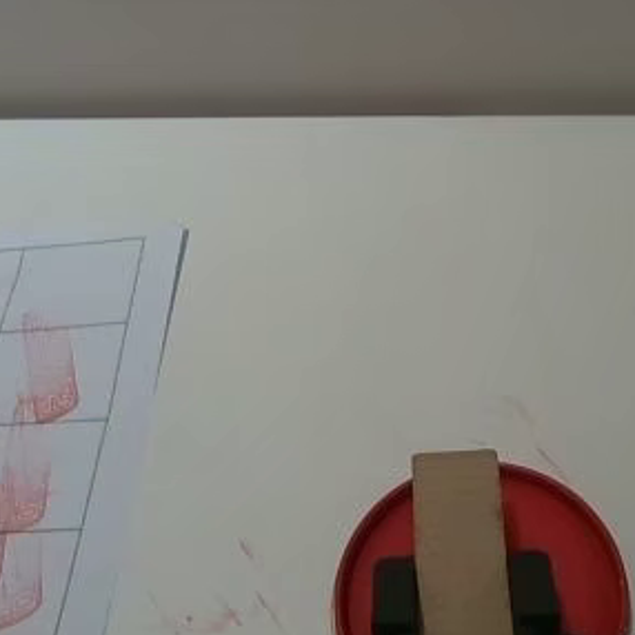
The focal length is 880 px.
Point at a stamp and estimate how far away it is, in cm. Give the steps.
Position in the image: (460, 542)
Edges: (417, 580), (506, 574)
Span in pixels = √((506 - 417)² + (580 - 574)²) = 89 px
Physical span ≈ 1.7 cm
Depth = focal length · physical span / span in pixels = 880 · 1.7 / 89 = 16.8 cm
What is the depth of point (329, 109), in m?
0.31
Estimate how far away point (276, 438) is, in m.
0.24
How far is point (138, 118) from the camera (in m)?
0.32
